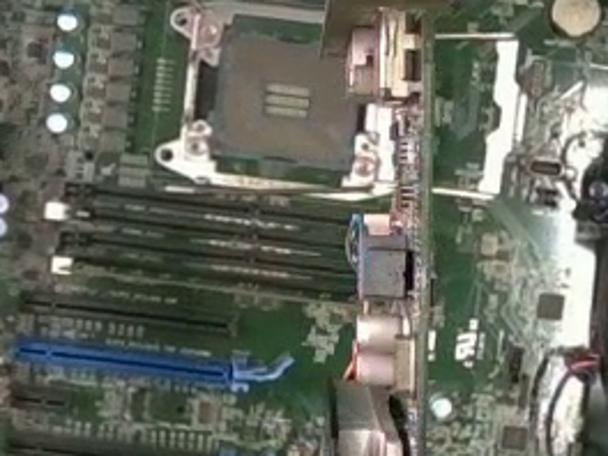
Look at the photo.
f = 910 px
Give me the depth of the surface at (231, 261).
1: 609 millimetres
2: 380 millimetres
2
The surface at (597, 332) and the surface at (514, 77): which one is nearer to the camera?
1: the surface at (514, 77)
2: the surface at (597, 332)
1
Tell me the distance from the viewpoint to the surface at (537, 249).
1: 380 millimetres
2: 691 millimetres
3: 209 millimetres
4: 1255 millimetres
1
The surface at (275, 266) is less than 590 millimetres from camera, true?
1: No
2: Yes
2
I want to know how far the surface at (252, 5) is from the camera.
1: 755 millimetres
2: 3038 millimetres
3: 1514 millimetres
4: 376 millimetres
4
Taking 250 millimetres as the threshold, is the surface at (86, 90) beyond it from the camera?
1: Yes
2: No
1
